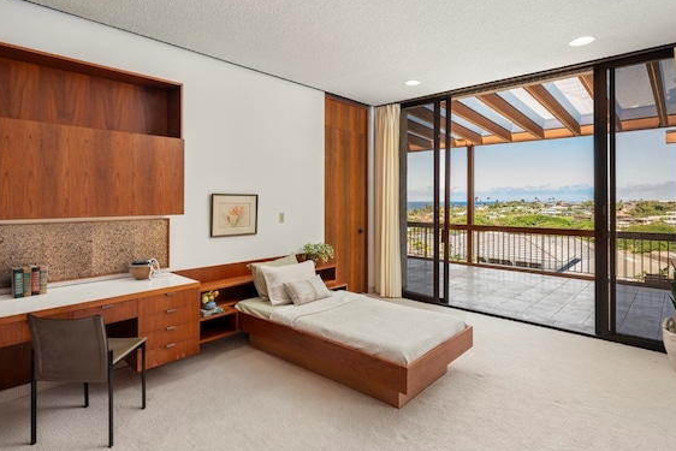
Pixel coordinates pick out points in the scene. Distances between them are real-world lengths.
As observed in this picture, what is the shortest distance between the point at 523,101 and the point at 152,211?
5.50 metres

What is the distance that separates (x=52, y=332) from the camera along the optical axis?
82.4 inches

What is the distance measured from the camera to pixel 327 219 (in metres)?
4.99

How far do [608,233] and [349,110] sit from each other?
3.40 m

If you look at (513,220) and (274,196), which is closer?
(274,196)

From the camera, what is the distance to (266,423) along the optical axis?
233 centimetres

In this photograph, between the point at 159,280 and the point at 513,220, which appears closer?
the point at 159,280

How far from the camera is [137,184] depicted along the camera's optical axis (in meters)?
2.90

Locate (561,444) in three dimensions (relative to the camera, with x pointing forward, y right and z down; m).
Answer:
(2.10, 1.26, 1.23)

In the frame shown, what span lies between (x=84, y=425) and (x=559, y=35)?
443 cm

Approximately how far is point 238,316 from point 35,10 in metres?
2.81

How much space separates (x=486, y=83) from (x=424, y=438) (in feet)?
12.8

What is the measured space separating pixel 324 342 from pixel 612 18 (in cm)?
324

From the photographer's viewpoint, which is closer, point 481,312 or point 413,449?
point 413,449

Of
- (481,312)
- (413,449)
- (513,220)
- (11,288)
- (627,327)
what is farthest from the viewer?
(513,220)

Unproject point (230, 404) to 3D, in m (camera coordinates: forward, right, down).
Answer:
(2.57, -0.73, 1.22)

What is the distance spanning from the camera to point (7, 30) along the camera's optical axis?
103 inches

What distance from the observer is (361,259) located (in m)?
5.54

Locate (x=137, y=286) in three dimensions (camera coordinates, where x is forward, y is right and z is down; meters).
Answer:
(2.77, -1.46, 0.45)

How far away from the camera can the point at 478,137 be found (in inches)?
308

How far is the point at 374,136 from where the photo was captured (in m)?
5.60

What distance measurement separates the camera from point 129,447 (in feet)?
6.83

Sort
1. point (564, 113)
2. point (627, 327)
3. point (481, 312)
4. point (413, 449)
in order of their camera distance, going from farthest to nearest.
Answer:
1. point (564, 113)
2. point (481, 312)
3. point (627, 327)
4. point (413, 449)
